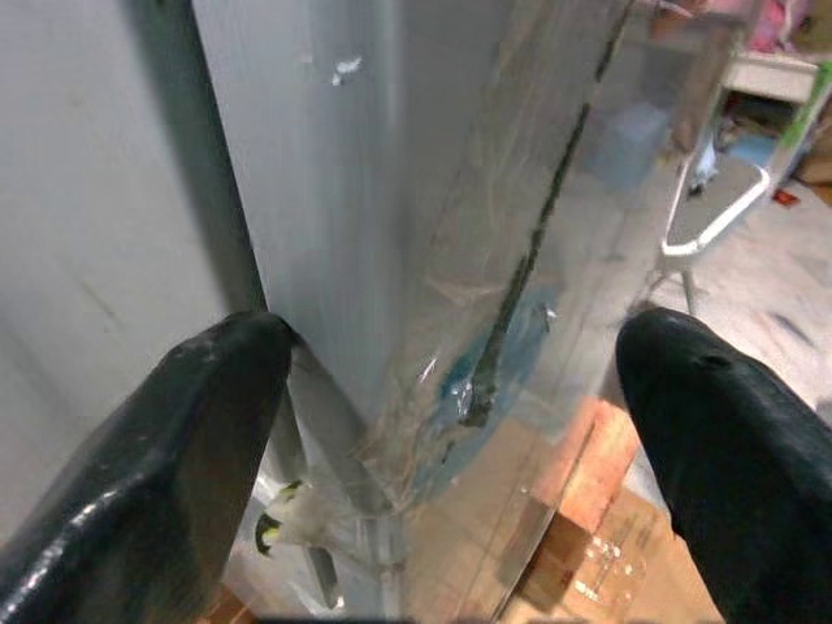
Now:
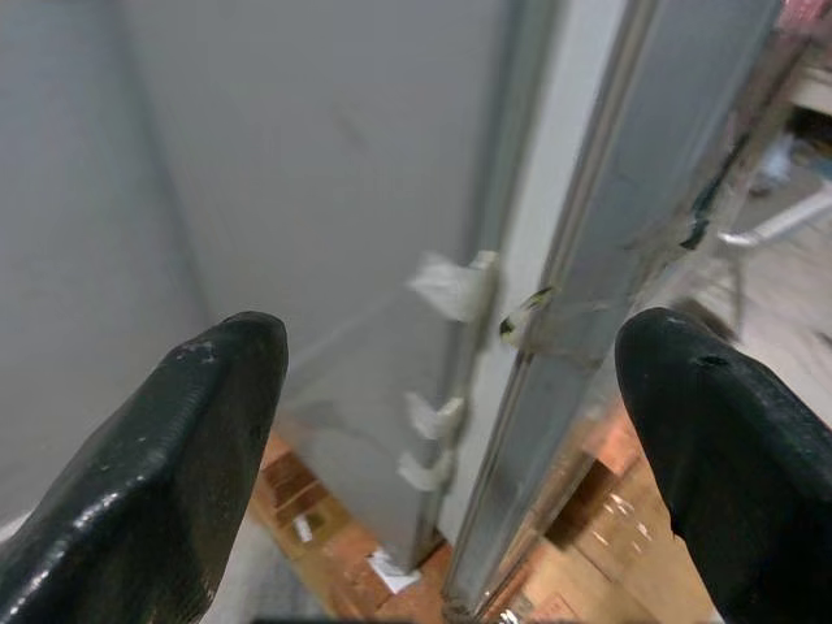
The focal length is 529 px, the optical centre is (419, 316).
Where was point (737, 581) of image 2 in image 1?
on the gripper
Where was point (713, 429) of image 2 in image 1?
on the gripper
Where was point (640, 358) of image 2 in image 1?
on the gripper
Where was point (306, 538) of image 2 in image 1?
out of view
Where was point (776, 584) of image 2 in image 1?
on the gripper
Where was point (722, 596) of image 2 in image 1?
on the gripper
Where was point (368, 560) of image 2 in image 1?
out of view
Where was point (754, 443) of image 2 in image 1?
on the gripper
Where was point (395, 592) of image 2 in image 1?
out of view
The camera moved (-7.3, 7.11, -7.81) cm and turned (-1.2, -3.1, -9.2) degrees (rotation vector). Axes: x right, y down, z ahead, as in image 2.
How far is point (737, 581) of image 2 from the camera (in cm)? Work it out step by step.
In image 1: it moves with the camera, so can't triangulate
Depth by eye ≈ 6.8 cm
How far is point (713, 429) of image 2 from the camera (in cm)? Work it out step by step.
In image 1: it moves with the camera, so can't triangulate
Depth by eye ≈ 7.1 cm
